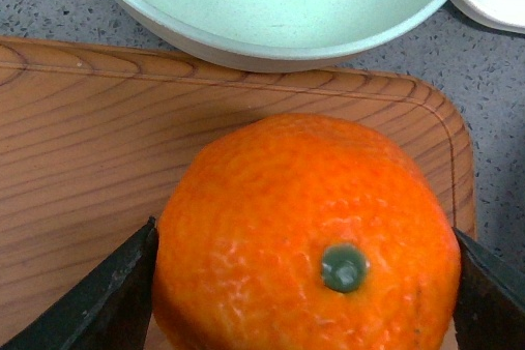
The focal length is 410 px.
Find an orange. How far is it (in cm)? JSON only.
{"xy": [291, 186], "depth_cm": 7.6}
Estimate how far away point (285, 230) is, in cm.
7.3
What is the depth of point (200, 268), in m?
0.076
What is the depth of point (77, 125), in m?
0.139
